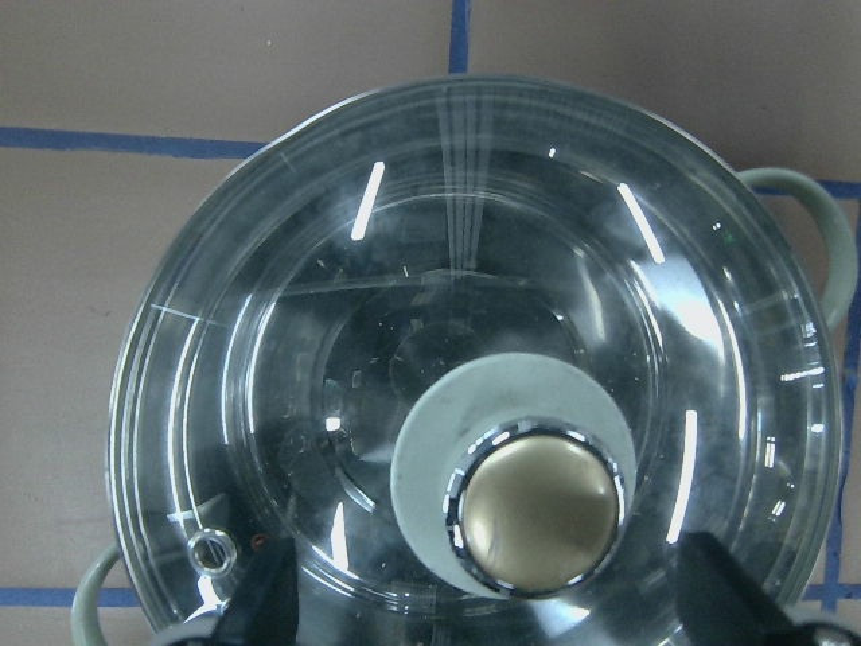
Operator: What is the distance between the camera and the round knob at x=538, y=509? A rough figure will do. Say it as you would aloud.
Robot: fifteen centimetres
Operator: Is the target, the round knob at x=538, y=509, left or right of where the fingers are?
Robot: right
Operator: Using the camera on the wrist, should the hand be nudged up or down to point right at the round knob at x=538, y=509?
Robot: up
